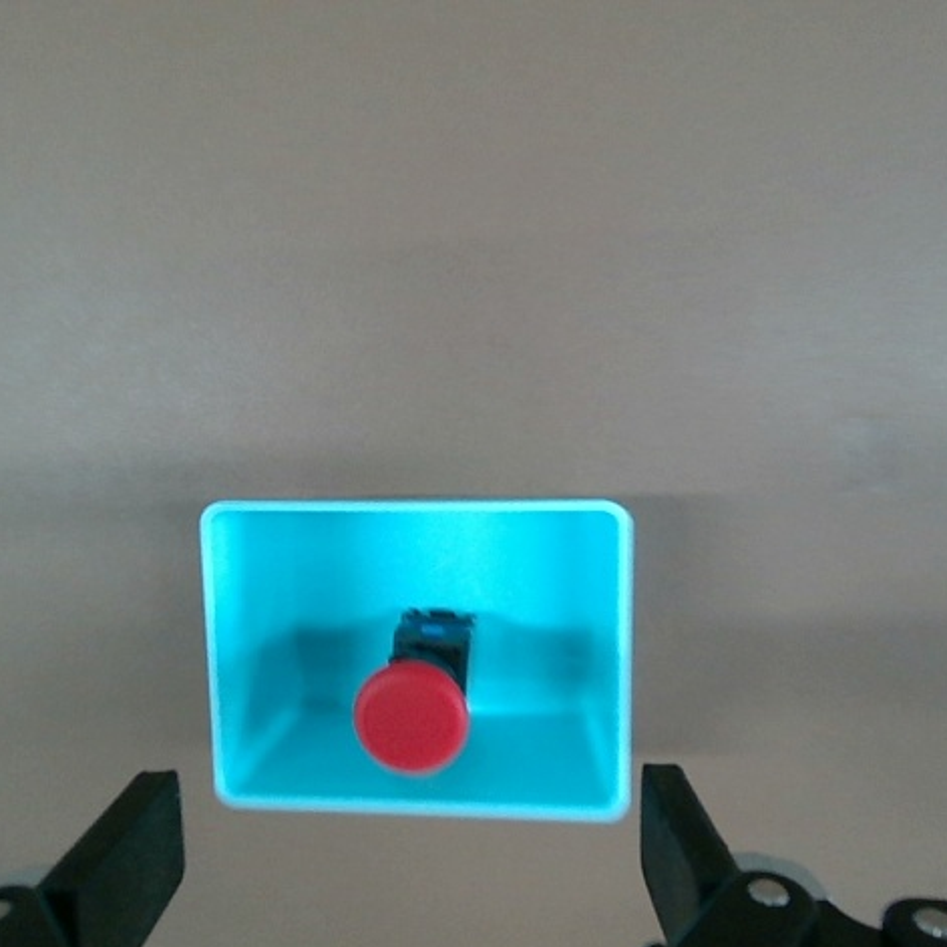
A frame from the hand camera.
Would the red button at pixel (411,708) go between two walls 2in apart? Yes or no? yes
